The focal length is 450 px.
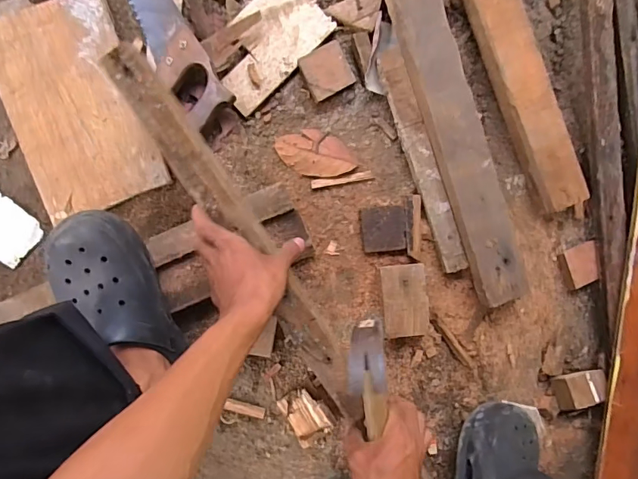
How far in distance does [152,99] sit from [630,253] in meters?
0.620

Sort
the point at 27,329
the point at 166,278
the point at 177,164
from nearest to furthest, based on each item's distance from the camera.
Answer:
1. the point at 27,329
2. the point at 177,164
3. the point at 166,278

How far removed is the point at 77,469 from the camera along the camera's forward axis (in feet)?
0.826

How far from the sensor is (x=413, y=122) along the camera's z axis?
0.619 m

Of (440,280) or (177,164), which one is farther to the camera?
(440,280)

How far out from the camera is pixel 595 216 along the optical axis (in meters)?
0.616

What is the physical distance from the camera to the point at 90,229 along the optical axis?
50.2 centimetres

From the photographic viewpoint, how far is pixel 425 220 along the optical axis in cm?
62.6

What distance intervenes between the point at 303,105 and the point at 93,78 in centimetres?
27.8

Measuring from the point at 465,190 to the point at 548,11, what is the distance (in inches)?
11.69

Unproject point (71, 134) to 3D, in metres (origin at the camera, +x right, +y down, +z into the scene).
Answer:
(-0.329, -0.136, 0.617)

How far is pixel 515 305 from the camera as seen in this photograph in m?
0.634

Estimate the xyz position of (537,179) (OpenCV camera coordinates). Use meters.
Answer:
(0.293, -0.077, 0.609)

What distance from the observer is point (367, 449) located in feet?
1.493

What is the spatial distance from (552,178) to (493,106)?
129 millimetres

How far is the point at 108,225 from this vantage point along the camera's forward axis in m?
0.509

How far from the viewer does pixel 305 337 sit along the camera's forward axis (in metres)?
0.515

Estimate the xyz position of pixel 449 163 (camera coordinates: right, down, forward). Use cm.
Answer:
(16.8, -9.5, 58.7)

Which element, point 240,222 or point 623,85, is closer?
point 240,222

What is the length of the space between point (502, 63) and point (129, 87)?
0.457 m

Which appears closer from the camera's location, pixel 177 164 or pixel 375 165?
pixel 177 164

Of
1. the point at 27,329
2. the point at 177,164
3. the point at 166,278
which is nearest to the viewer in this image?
the point at 27,329

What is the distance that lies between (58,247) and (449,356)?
0.523m
